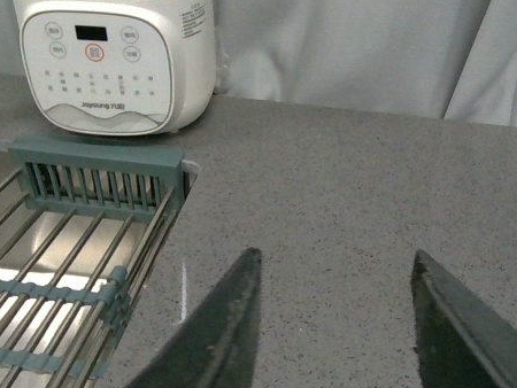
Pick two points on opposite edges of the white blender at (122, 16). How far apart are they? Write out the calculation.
Actual size ≈ 19.8 cm
Endpoints: (17, 16), (213, 16)
Apparent size = 213 − 17 = 196 px
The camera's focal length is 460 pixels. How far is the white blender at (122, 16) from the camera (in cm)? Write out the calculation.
Distance = focal length × actual size / apparent size = 460 × 19.8 / 196 = 46.5 cm
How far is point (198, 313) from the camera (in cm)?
7.6
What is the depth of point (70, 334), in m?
0.40
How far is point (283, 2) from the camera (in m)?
0.62
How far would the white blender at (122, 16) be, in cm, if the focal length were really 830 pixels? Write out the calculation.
Distance = focal length × actual size / apparent size = 830 × 19.8 / 196 = 83.8 cm
